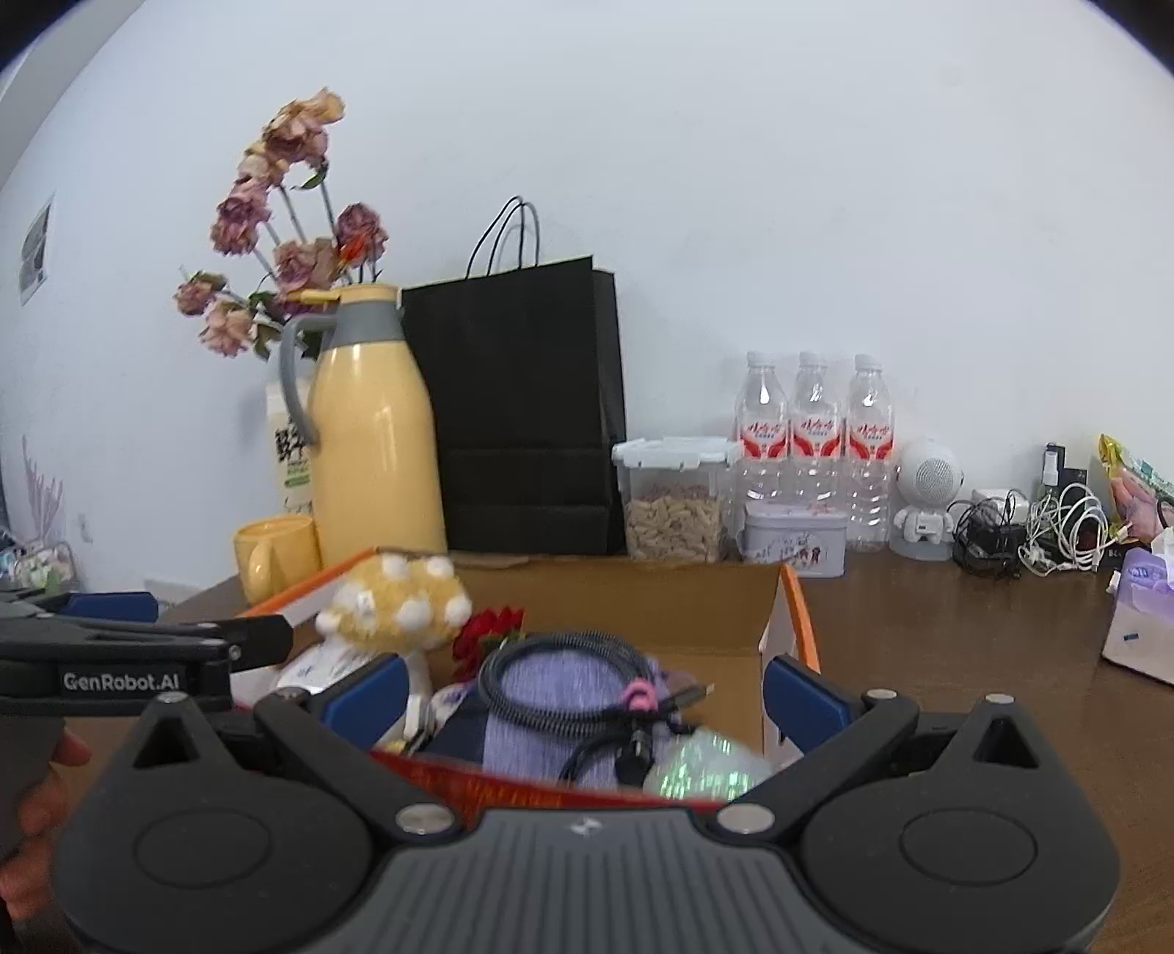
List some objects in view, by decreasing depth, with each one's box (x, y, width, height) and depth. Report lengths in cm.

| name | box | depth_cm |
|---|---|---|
| plastic water bottle | [735, 352, 54, 158] | 58.1 |
| black paper bag | [402, 258, 224, 297] | 56.9 |
| plastic water bottle | [790, 352, 52, 156] | 56.2 |
| plastic water bottle | [846, 354, 48, 196] | 54.2 |
| clear plastic food container | [613, 437, 125, 125] | 53.6 |
| yellow thermos jug | [280, 283, 167, 283] | 48.2 |
| yellow mug | [233, 514, 88, 91] | 47.7 |
| cardboard box | [245, 551, 574, 216] | 37.5 |
| red artificial flower | [452, 607, 73, 74] | 33.3 |
| yellow mushroom plush toy | [316, 554, 157, 188] | 28.5 |
| black coiled cable | [478, 630, 174, 110] | 28.5 |

